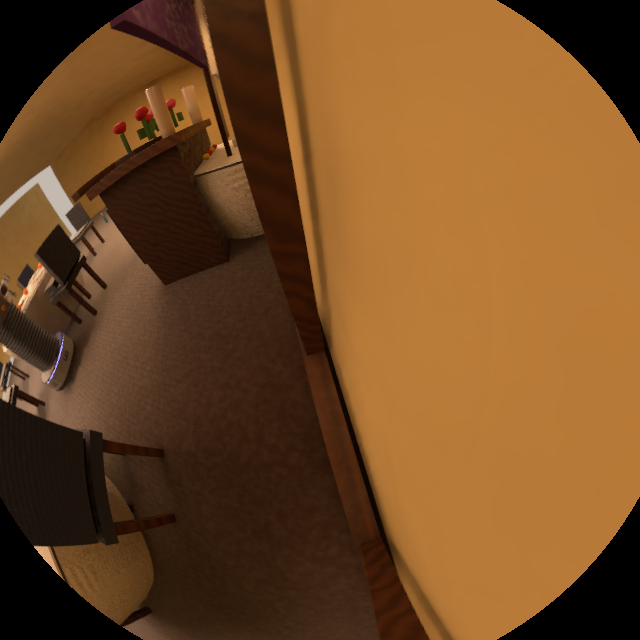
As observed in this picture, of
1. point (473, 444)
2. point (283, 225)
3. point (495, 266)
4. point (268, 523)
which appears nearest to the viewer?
point (495, 266)

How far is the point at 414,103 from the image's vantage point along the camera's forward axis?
0.059m

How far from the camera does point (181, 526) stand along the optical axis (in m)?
0.614

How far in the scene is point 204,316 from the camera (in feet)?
4.218

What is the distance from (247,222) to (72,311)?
2.603 meters

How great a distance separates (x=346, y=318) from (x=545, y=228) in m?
0.366

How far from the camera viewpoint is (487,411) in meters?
0.077

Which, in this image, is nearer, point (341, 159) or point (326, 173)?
point (341, 159)

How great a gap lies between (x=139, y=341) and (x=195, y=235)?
87.8 centimetres

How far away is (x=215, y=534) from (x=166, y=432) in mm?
614

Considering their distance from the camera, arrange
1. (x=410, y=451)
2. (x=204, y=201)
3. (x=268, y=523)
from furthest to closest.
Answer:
1. (x=204, y=201)
2. (x=268, y=523)
3. (x=410, y=451)

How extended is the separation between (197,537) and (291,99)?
65.02 inches

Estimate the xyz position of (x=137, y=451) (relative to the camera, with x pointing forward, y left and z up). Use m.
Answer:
(0.658, 0.872, -0.628)

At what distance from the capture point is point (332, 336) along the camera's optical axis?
0.756 m

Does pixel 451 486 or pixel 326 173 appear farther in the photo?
pixel 326 173

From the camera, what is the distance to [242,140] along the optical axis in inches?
9.55

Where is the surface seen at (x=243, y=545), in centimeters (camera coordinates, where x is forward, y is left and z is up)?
(59.2, 35.7, -105.3)

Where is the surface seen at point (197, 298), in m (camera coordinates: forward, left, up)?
(1.375, 0.858, 0.151)

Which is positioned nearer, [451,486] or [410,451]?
[451,486]

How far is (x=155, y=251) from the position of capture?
1.221m

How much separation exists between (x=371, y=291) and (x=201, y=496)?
1214 mm

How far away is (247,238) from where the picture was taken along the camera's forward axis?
166.6 cm

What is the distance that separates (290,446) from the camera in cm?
86.6
